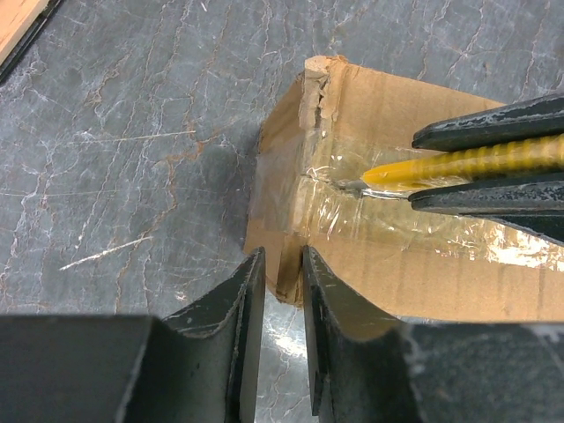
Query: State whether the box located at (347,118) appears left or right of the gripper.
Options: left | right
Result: right
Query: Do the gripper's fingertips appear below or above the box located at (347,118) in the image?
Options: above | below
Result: below
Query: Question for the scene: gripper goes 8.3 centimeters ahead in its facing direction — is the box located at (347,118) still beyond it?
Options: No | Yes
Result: No
